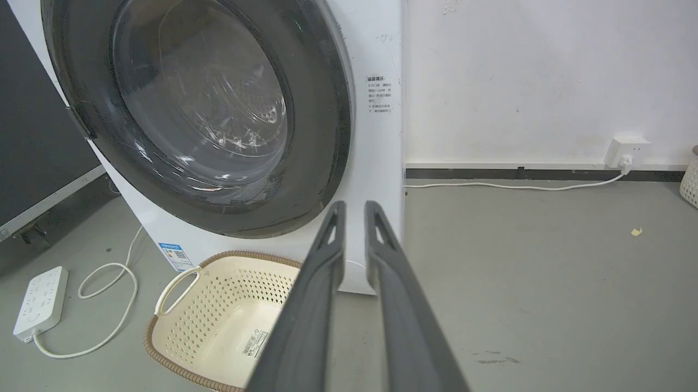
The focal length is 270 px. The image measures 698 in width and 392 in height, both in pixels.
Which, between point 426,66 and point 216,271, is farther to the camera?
point 426,66

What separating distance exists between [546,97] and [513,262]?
49.7 centimetres

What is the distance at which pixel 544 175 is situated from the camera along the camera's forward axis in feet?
2.901

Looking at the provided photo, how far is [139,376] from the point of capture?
534 millimetres

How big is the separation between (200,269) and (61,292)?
56.1 cm

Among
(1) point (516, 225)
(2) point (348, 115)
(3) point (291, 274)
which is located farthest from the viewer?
(1) point (516, 225)

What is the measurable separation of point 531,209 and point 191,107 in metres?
0.927

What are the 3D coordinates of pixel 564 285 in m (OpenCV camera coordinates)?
(0.498, 0.210, 0.592)

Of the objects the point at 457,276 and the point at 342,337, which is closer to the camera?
the point at 342,337

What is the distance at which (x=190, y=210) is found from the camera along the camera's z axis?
19.63 inches

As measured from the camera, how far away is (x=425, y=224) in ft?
2.655

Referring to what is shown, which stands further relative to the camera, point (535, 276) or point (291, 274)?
point (535, 276)

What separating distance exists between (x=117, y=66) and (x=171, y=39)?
0.356ft

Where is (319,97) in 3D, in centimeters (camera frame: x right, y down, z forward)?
(-3.3, -11.6, 32.0)

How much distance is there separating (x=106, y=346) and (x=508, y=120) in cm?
123.9

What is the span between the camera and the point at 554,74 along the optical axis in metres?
0.730

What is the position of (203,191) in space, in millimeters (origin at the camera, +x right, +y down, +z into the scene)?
(-262, -4, 484)

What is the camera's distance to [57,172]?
91.5 centimetres

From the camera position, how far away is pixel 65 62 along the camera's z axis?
387mm

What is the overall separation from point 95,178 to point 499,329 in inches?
57.63

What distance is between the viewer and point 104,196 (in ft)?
3.953

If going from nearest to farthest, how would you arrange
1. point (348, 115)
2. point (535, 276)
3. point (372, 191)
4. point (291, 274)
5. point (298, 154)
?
point (348, 115)
point (298, 154)
point (372, 191)
point (291, 274)
point (535, 276)

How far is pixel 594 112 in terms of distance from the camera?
765mm
